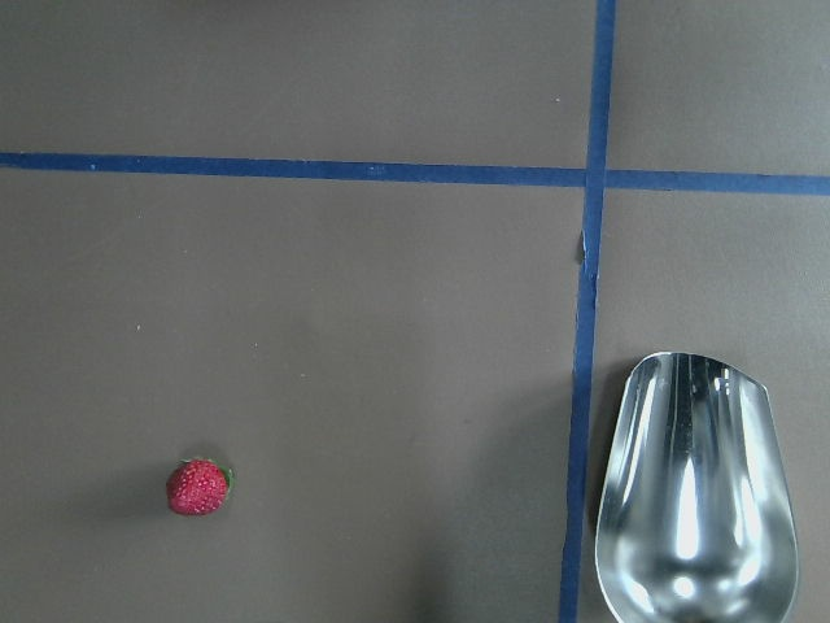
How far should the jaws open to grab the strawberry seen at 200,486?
Approximately 3.2 cm
